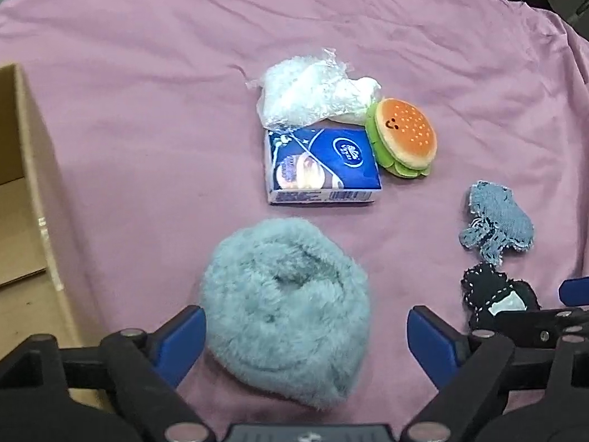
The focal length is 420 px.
If the gripper drifted off the burger plush and ended up over the fluffy grey-blue slipper, which way did it drift, left or right? Format: JSON

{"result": "left"}

From the camera's own point of view, is the burger plush toward its right or left? Format: JSON

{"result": "right"}

Moving at the same steady speed straight from the camera, which could the gripper reach first, the fluffy grey-blue slipper or the burger plush? Format: JSON

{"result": "the fluffy grey-blue slipper"}

